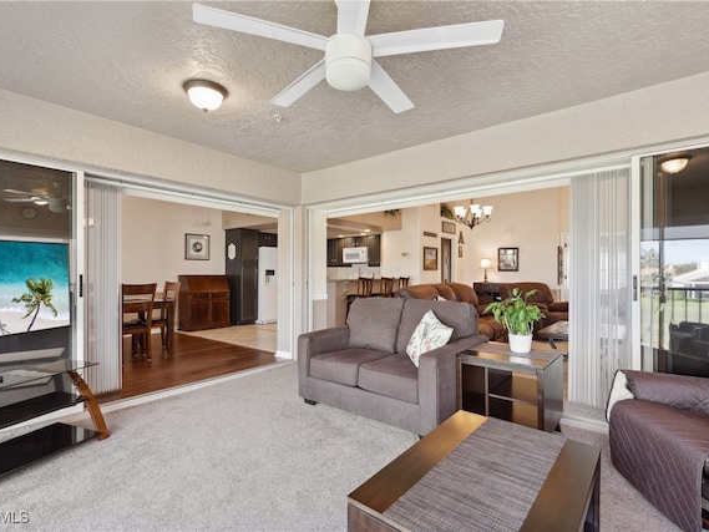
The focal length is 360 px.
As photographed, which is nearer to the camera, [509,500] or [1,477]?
[509,500]

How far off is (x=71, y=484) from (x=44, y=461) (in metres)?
0.41

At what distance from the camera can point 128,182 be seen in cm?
337

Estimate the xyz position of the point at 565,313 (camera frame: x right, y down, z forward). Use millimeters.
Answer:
(3778, 854, 6551)

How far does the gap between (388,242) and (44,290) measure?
249 inches

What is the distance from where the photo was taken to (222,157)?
3960mm

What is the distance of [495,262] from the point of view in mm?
8963

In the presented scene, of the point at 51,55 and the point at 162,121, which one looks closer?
the point at 51,55

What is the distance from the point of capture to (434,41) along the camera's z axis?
1586mm

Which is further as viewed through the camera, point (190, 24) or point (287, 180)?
point (287, 180)

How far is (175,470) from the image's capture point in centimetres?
207

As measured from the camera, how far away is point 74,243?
9.60 ft

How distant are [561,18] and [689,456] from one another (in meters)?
2.18

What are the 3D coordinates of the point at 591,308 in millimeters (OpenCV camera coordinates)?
(1994, 358, 3082)

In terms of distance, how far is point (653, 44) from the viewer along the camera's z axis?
2146 millimetres

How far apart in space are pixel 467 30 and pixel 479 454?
178cm

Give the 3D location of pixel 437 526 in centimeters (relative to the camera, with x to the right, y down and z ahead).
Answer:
(25, 79, 109)

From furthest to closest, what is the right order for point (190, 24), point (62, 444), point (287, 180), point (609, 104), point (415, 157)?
point (287, 180)
point (415, 157)
point (609, 104)
point (62, 444)
point (190, 24)

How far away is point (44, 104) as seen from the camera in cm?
268

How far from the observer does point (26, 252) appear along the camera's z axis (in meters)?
2.62

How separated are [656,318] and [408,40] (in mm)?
2694

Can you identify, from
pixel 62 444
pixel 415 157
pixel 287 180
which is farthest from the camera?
pixel 287 180

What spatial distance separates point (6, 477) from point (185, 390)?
1.55m
